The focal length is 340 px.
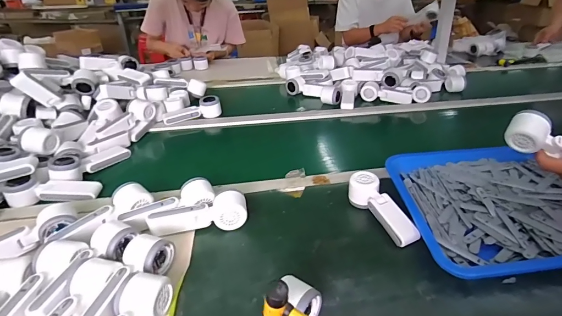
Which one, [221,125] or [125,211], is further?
[221,125]

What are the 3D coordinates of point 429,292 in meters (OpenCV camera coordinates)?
(0.219, 0.196, 0.498)

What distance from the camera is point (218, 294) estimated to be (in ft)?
1.748

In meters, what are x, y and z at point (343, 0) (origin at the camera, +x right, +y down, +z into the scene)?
(0.364, -0.908, 1.870)

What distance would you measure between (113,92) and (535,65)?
175.4 cm

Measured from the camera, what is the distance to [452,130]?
1316mm

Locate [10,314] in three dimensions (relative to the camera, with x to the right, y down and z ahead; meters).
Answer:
(-0.343, 0.198, 0.484)

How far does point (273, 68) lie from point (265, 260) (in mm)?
1114

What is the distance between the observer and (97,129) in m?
0.902

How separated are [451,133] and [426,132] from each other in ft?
0.440

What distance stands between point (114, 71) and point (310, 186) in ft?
2.554

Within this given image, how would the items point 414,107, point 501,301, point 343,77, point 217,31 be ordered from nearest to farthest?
point 501,301
point 414,107
point 343,77
point 217,31

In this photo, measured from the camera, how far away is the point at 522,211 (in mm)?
595

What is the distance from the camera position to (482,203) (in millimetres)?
619

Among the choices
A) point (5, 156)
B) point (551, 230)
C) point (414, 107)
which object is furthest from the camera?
point (414, 107)

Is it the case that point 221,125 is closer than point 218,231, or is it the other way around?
point 218,231

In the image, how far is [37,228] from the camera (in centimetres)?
62.1

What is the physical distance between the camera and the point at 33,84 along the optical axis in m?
0.885

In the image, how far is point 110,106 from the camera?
95.1 centimetres

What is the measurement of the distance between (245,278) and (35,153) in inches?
22.17

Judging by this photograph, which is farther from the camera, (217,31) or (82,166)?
(217,31)

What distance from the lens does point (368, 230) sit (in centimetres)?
61.9

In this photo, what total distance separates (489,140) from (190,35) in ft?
4.734
